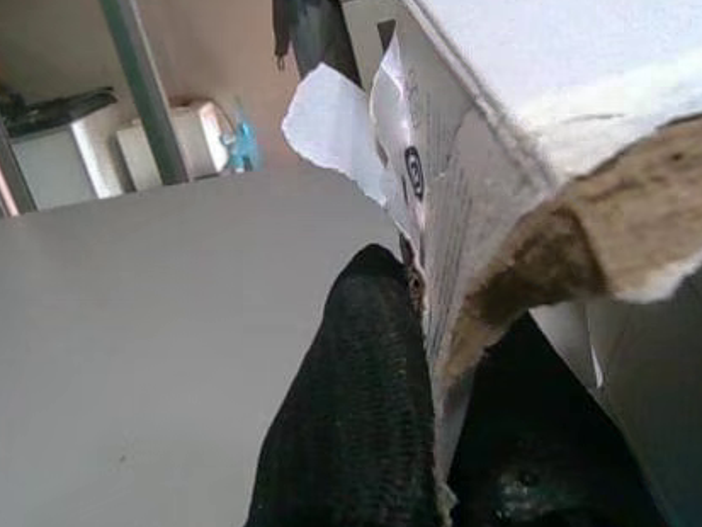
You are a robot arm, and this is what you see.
**Question:** Need depth of the spot at (152, 466) from the camera. Roughly is fine.
**Answer:** 12 inches

**Question:** Need depth of the spot at (560, 378) from the camera. Roughly is fine.
**Answer:** 3 inches

**Question:** what is distance of the spot at (300, 109) to the camera
Roughly is fine.
**Answer:** 4 inches

**Question:** If I drew a straight line from the spot at (152, 466) to the spot at (260, 500), how long would it be? Roughly is fine.
**Answer:** 11 inches

